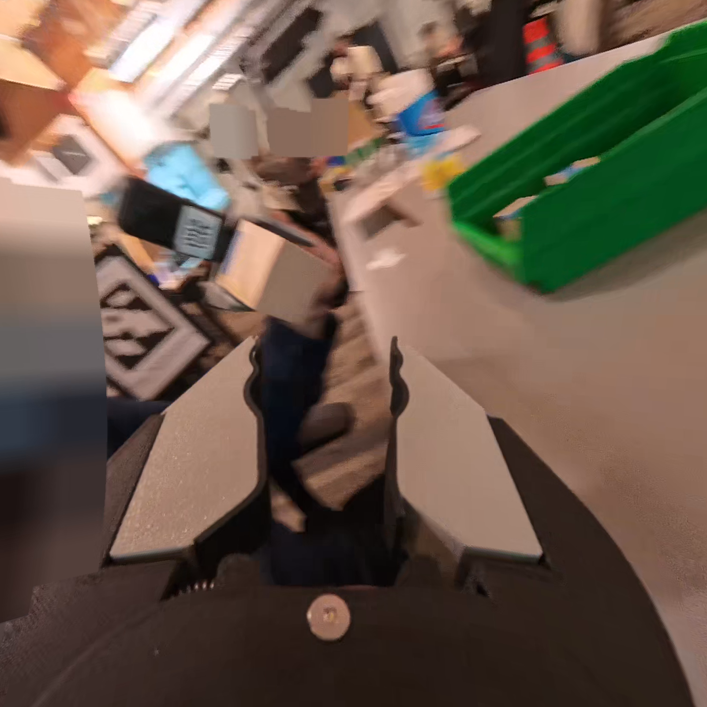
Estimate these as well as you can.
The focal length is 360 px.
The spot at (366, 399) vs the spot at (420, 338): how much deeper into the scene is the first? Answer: about 128.7 cm
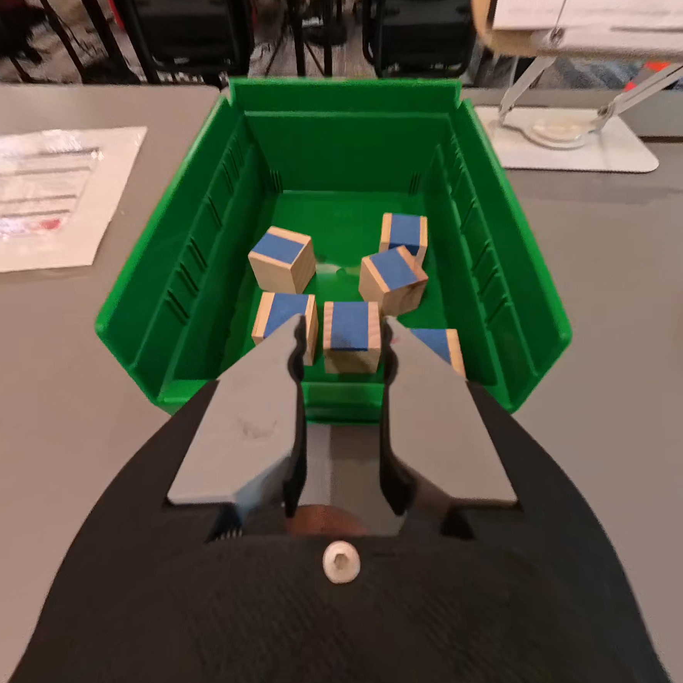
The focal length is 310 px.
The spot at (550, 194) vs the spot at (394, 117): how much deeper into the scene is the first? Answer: about 6.3 cm
